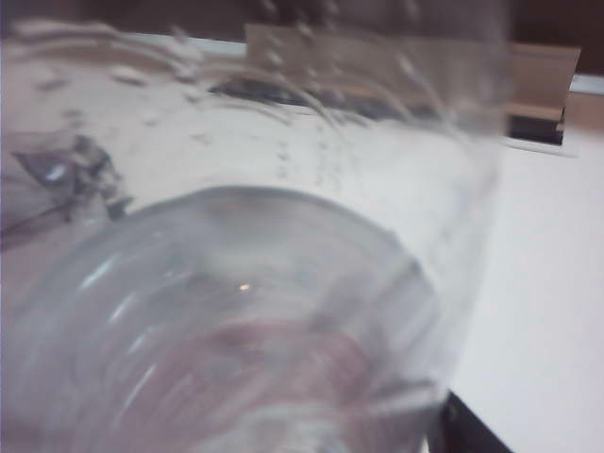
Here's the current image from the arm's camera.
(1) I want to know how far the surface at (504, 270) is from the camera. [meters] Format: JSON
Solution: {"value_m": 0.248}
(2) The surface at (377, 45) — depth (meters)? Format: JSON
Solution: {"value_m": 0.662}
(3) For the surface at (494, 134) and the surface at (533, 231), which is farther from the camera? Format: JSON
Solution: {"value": "surface at (494, 134)"}
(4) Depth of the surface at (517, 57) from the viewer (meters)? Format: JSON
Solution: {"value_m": 0.422}
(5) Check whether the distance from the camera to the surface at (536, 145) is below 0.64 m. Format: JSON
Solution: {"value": true}
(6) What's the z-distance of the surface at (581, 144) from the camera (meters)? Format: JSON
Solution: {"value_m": 0.365}
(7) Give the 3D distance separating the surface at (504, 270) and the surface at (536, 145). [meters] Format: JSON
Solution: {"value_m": 0.171}
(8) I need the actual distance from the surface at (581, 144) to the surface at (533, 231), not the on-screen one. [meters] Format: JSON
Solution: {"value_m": 0.144}
